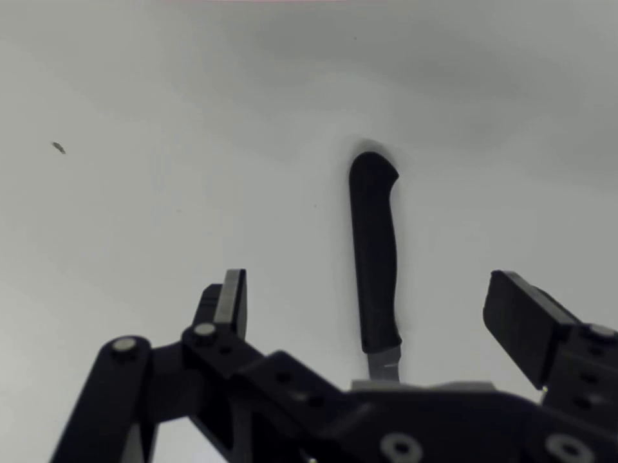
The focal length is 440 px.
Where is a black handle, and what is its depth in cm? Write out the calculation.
Location: (374, 175)
Edges: (373, 152), (377, 351)
Apparent span = √((377 − 373)² + (351 − 152)²) = 199 px
Real span ≈ 10.2 cm
Depth = focal length × real span ÷ apparent span = 440 × 10.2 ÷ 199 = 22.6 cm
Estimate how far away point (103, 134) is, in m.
0.219
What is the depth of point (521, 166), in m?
0.223
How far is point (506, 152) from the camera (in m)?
0.222
